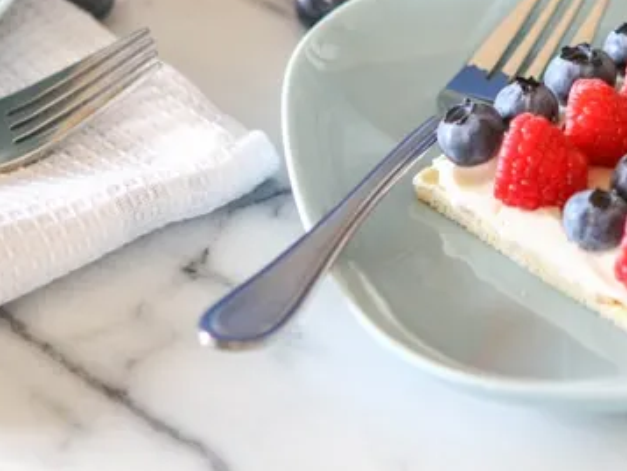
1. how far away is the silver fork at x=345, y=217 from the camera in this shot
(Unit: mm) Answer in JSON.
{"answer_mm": 412}
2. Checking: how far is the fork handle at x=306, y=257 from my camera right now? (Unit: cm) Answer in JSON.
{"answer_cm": 40.1}
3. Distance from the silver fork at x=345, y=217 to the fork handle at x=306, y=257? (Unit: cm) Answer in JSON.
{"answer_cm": 1.4}
